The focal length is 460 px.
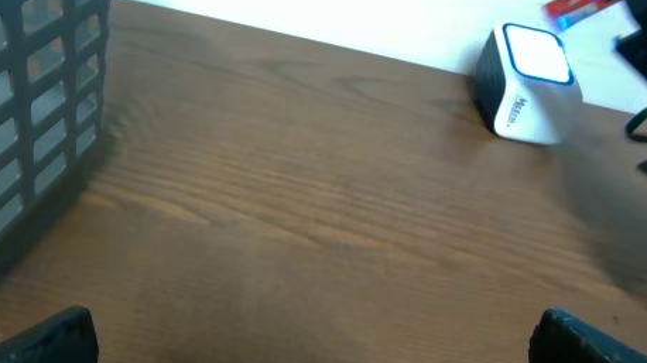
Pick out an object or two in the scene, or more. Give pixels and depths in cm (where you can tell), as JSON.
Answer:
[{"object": "scanner", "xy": [523, 92], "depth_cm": 45.5}, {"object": "red bar", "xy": [577, 4]}]

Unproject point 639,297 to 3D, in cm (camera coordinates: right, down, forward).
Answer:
(23.6, 8.6, 34.8)

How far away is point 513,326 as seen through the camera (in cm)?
30.0

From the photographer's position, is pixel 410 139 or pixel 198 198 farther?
pixel 410 139

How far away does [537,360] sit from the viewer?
96 mm

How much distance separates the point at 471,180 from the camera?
1.369ft

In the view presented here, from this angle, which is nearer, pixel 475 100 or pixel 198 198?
pixel 198 198

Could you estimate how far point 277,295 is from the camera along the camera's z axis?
277 millimetres

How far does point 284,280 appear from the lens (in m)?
0.286

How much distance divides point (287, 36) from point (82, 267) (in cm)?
40.2

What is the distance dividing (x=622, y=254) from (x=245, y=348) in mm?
320

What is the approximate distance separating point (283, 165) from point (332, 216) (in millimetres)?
64

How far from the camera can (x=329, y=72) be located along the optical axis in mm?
522

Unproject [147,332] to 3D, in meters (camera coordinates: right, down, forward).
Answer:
(-0.093, 0.080, 0.240)

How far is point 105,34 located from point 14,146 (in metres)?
0.086

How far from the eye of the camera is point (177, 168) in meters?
0.342

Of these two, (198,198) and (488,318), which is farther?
(198,198)

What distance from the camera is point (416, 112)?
1.623 ft
